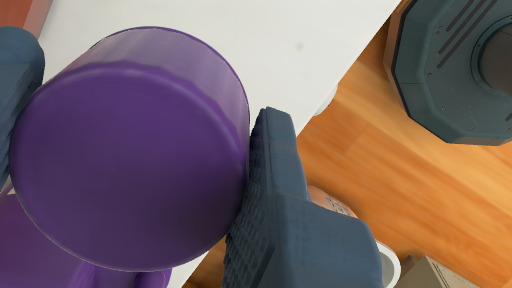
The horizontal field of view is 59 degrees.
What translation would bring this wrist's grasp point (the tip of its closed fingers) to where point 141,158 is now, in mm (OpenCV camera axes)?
(-22, 2, -39)

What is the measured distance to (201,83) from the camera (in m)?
0.10

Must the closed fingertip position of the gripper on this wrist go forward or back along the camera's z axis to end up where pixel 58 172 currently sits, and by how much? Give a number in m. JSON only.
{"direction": "back", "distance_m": 0.038}

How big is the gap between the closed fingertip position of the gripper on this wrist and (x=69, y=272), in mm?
221

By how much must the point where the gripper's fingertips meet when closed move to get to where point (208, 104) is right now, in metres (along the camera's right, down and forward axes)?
(-0.006, -0.010, -0.044)

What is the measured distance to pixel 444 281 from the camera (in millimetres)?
1395

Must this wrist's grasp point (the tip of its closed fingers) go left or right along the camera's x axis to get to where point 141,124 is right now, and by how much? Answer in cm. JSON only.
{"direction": "left", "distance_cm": 2.1}

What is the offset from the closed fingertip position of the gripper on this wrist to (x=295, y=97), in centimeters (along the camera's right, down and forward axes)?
(4.3, -4.7, 30.3)

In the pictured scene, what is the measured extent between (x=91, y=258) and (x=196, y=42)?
0.07m

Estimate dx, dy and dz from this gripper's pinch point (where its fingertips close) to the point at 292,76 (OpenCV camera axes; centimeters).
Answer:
(3.9, -6.6, 29.4)

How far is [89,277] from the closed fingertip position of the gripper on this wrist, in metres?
0.25

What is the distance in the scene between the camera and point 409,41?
1112 mm

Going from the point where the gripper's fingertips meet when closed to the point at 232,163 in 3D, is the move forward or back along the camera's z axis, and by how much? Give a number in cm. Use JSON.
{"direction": "back", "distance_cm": 3.9}

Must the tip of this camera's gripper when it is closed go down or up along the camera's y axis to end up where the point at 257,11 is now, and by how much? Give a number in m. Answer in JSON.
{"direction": "up", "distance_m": 0.121}

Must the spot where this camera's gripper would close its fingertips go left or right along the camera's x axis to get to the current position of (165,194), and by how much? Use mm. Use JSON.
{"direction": "left", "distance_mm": 18}

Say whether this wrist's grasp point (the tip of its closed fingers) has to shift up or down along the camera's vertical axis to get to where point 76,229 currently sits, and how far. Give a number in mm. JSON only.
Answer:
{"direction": "down", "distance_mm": 20}

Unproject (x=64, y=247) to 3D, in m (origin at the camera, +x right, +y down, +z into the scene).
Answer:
(-0.049, 0.026, 0.116)

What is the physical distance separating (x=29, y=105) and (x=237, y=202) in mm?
52

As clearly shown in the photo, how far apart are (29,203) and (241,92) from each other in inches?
2.47

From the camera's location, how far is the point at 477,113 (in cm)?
115.8
